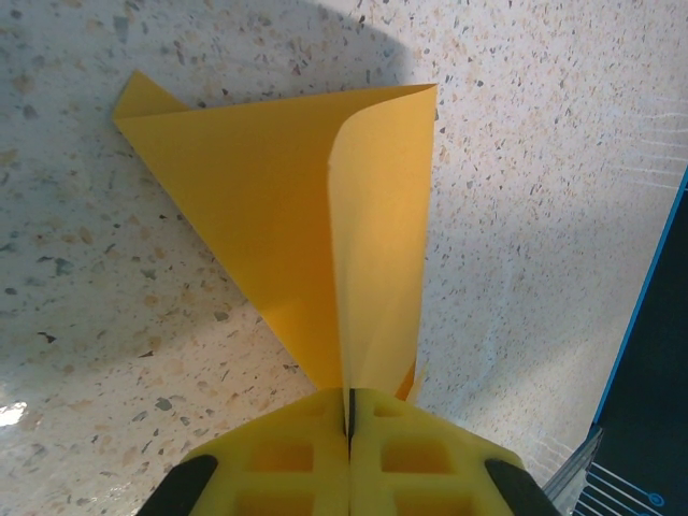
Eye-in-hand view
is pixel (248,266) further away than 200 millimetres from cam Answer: No.
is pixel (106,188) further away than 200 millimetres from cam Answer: No.
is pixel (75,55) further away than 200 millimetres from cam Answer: No.
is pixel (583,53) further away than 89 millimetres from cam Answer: Yes.
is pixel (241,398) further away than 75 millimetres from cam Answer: Yes.
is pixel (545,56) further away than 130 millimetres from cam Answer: Yes.
